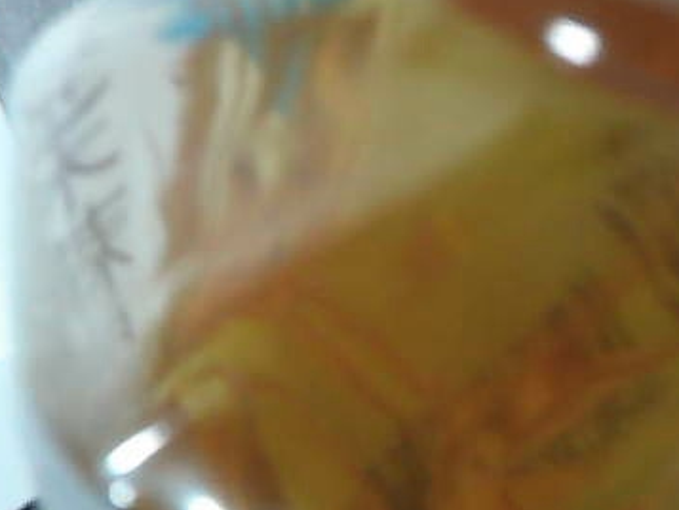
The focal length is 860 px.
[INFO] farther from viewpoint the surface at <307, 117> vs the surface at <200, 419>: The surface at <307, 117>
[INFO] Euclidean the surface at <200, 419>–the surface at <326, 448>: 2.0 centimeters
[INFO] Euclidean the surface at <115, 448>–the surface at <442, 250>: 8.0 centimeters
[INFO] camera depth of the surface at <124, 459>: 16.5 centimeters
